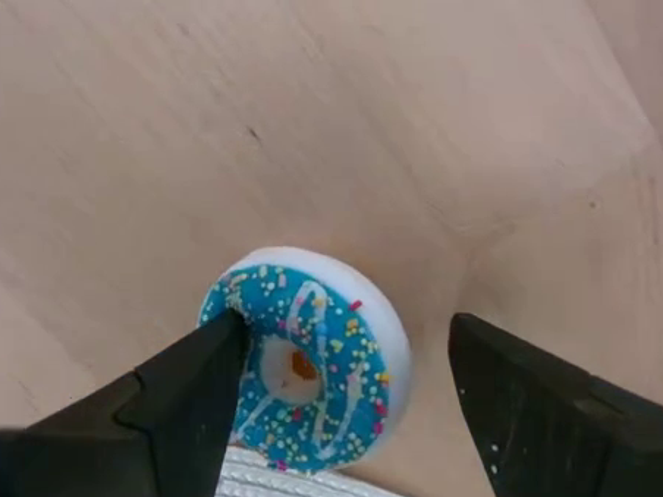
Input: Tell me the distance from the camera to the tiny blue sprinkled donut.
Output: Close to 9.8 centimeters.
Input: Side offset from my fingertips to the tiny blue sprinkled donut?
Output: Close to 0.6 centimeters left.
